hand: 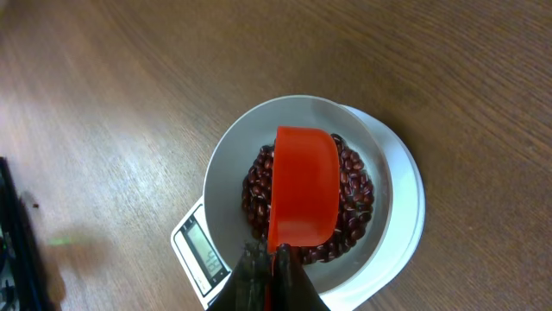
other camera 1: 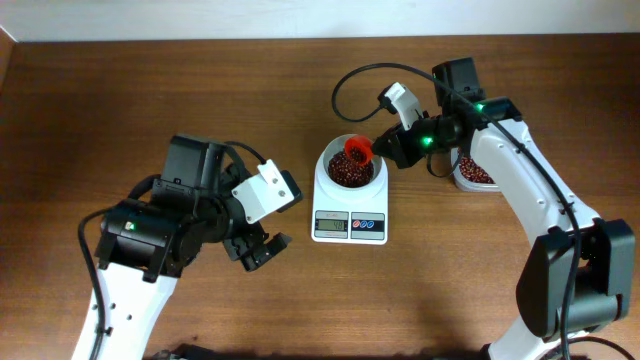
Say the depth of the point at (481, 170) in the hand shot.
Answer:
About 200 millimetres
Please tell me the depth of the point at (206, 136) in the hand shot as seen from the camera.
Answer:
About 312 millimetres
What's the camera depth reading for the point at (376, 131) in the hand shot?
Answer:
About 196 millimetres
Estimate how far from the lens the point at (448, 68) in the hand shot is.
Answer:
About 222 millimetres
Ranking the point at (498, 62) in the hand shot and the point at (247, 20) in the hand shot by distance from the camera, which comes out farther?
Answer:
The point at (247, 20) in the hand shot
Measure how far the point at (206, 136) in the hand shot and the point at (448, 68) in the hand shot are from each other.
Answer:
About 238 millimetres
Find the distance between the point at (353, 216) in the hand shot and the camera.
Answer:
About 186 millimetres
